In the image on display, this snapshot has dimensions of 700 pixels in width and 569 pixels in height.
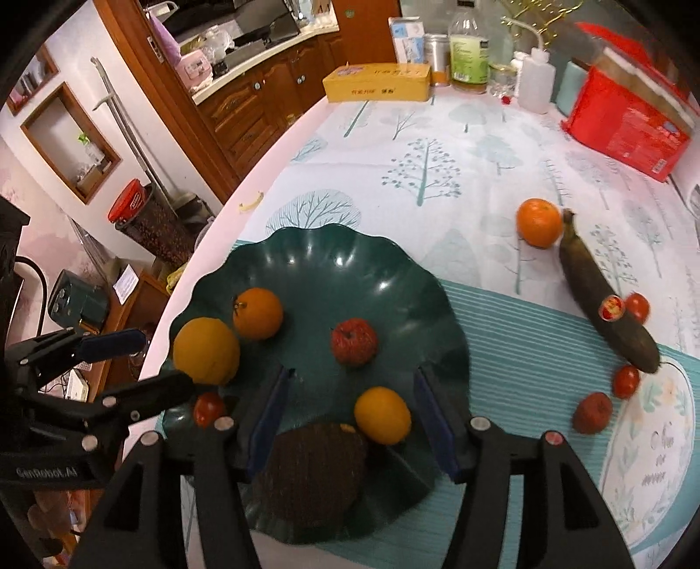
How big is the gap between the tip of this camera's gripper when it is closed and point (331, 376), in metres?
0.055

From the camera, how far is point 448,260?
209 millimetres

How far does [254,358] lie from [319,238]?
0.109 meters

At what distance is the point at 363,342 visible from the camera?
163 millimetres

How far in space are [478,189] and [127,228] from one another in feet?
3.895

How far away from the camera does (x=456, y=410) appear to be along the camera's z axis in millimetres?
83

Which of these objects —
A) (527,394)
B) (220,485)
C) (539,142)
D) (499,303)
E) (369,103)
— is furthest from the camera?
(369,103)

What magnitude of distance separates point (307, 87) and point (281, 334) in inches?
73.53

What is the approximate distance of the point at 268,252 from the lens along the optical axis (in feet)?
0.721

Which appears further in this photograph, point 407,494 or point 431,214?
point 431,214

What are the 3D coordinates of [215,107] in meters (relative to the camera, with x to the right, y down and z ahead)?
(-0.591, -0.840, 0.819)

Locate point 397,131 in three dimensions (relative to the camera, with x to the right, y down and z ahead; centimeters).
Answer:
(6.1, -22.8, 30.4)

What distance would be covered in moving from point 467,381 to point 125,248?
1486mm

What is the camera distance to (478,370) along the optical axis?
169 mm

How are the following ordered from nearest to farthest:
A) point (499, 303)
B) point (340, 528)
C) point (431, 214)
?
point (340, 528), point (499, 303), point (431, 214)

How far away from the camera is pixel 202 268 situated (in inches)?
10.31

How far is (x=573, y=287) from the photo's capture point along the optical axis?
16.4 centimetres

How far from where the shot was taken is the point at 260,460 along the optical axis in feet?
0.238

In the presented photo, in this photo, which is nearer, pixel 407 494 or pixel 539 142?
pixel 407 494

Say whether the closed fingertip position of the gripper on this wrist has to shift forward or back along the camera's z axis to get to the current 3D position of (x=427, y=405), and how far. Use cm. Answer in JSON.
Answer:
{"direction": "back", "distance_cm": 3.3}

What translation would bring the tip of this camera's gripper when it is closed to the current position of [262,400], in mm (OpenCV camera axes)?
(-34, 0, -39)

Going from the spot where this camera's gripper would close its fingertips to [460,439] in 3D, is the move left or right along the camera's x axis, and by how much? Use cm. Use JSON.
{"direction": "right", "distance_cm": 3.3}

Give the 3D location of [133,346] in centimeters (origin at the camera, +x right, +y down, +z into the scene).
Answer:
(-15.6, 3.3, 14.3)

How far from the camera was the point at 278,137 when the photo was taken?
1.286 metres

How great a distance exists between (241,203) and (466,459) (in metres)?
0.331

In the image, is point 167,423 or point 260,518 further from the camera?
point 167,423

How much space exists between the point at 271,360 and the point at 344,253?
0.326 feet
